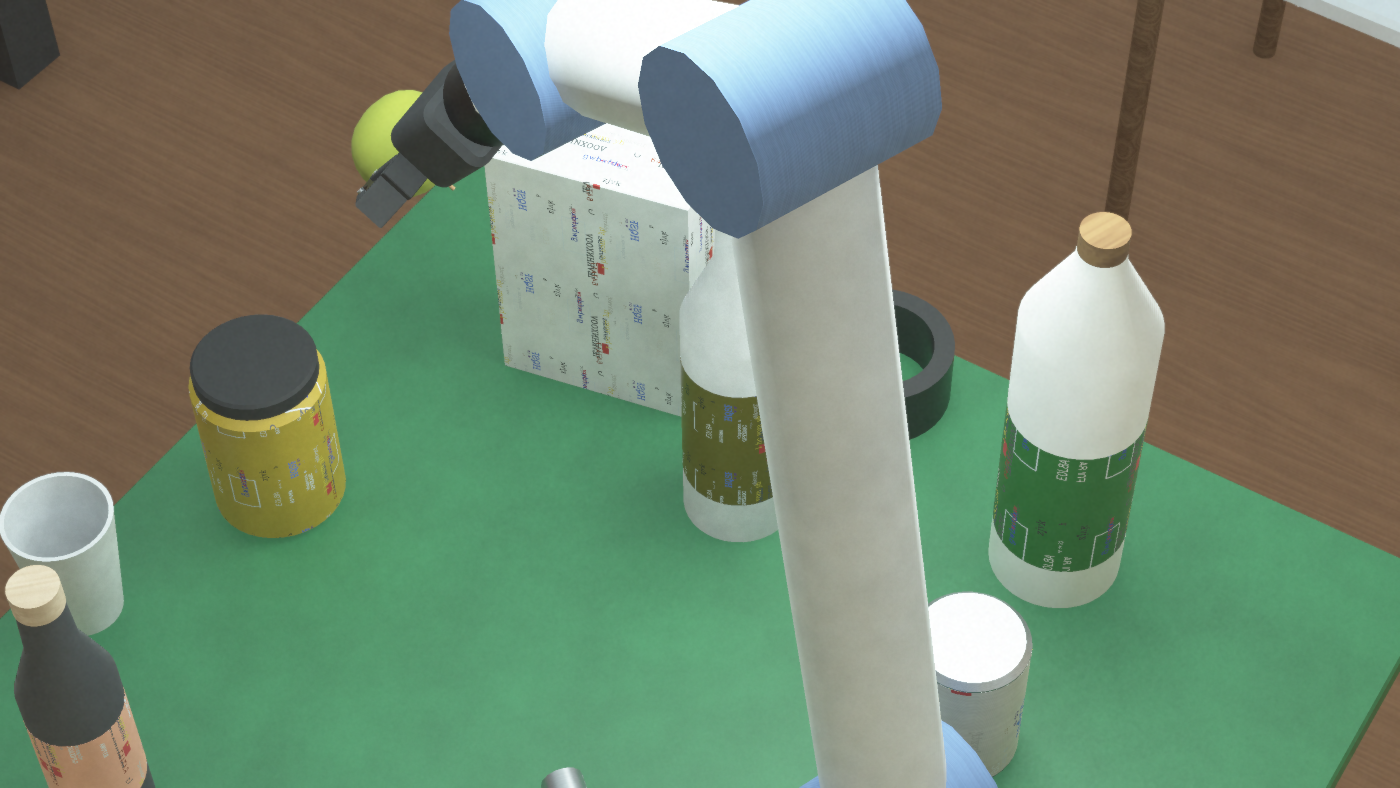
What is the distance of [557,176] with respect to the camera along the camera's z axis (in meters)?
1.65

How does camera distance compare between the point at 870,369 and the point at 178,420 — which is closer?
the point at 870,369

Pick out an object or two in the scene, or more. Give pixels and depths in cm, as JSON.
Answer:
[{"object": "bottle", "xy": [71, 693], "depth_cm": 145.5}]

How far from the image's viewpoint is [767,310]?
1.16 m

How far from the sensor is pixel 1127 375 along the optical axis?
1.51 meters

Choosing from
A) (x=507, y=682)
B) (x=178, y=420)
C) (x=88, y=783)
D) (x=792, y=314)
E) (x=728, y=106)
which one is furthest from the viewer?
(x=178, y=420)

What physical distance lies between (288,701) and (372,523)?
15.0 centimetres

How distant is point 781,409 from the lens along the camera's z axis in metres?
1.20

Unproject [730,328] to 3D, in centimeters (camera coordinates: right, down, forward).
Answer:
(1.9, -4.0, 156.8)

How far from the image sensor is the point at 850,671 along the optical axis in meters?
1.30

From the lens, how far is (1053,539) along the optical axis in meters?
1.62

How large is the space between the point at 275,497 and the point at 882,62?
727 millimetres

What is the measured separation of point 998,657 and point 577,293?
0.41 m

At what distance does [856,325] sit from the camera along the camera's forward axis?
116.2cm

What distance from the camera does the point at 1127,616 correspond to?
65.94 inches

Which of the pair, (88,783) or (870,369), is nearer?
(870,369)

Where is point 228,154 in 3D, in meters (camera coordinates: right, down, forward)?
(-0.565, -0.287, 3.049)

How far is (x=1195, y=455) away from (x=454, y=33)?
1.56 m
